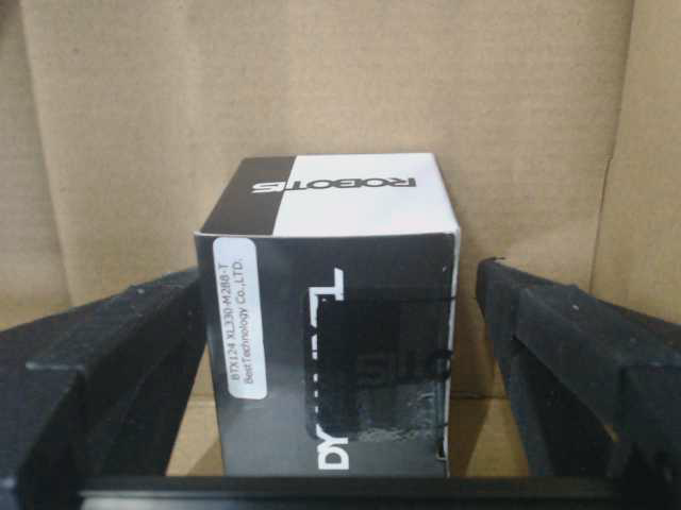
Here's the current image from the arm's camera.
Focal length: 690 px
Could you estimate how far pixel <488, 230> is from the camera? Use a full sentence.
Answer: The camera is separated from pixel <488, 230> by 17.4 cm.
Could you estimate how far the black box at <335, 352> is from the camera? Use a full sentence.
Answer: The camera is separated from the black box at <335, 352> by 13.0 cm.
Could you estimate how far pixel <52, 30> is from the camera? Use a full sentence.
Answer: The camera is separated from pixel <52, 30> by 15.9 cm.
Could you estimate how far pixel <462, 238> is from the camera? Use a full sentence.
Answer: The camera is separated from pixel <462, 238> by 17.5 cm.
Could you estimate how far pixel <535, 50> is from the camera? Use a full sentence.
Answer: The camera is separated from pixel <535, 50> by 15.5 cm.
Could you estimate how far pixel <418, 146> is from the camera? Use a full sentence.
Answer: The camera is separated from pixel <418, 146> by 16.6 cm.
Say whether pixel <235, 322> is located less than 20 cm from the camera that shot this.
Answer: Yes.
